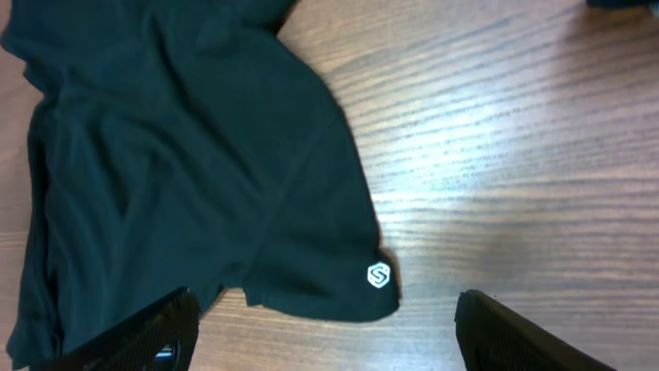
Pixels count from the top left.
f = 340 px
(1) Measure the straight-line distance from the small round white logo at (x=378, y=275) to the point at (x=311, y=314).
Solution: I get 7.4 centimetres.
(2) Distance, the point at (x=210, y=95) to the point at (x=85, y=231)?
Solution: That's roughly 24.9 centimetres.
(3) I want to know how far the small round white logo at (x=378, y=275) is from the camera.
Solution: Roughly 28.0 centimetres from the viewpoint.
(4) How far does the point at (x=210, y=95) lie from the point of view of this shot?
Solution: Maybe 34.7 centimetres.
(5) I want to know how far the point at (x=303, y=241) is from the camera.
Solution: 30.5 centimetres or so.
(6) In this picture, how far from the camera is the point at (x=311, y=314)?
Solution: Looks like 30.2 centimetres.
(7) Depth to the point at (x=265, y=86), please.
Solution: The depth is 32.0 centimetres.
